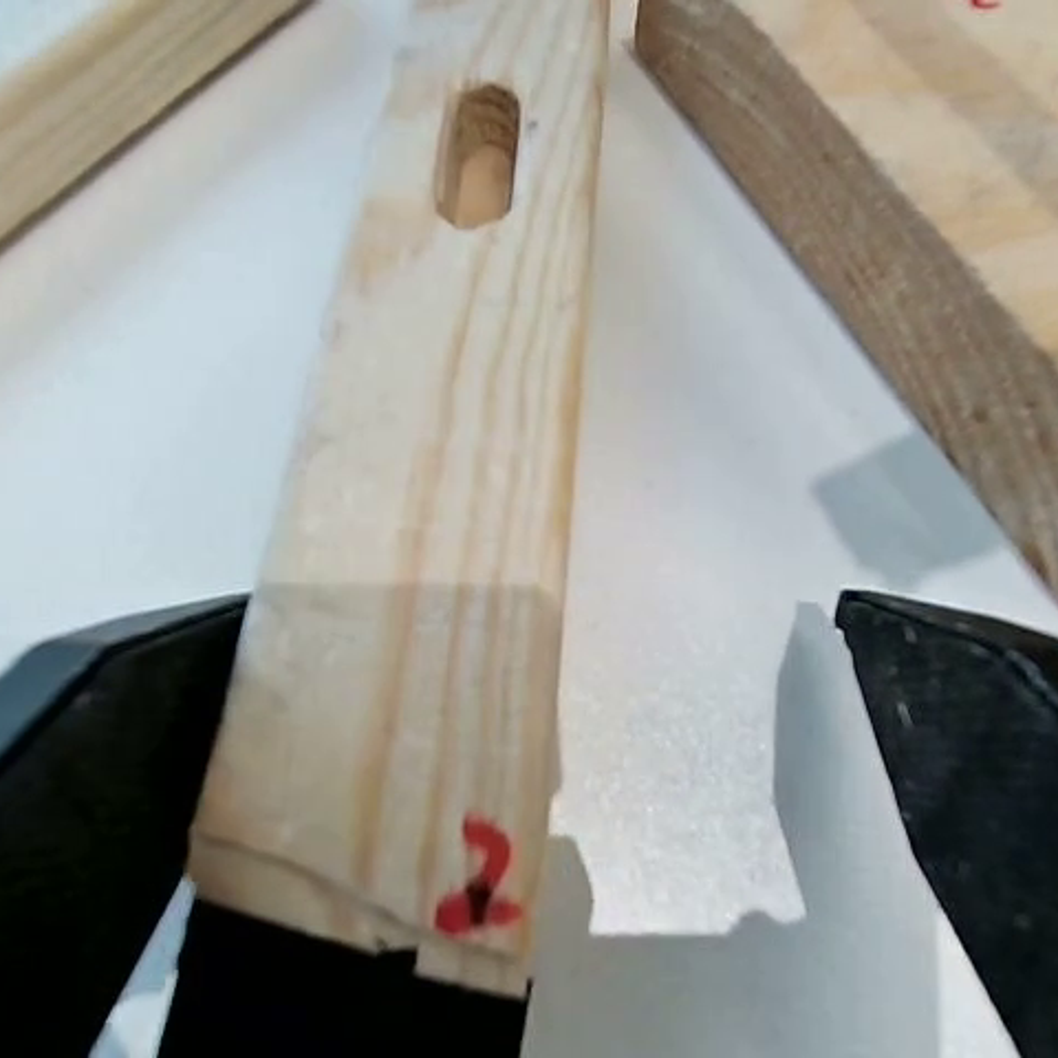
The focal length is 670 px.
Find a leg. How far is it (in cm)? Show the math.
Position in the image: (433, 508)
Edge pixels: (293, 456), (572, 500)
Size in pixels = √((572 - 293)² + (500 - 456)²) = 282 px
Physical size ≈ 3.3 cm
Depth = focal length · physical size / size in pixels = 670 · 3.3 / 282 = 7.8 cm
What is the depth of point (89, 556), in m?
0.099
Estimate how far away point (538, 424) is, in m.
0.078
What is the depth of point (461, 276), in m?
0.087
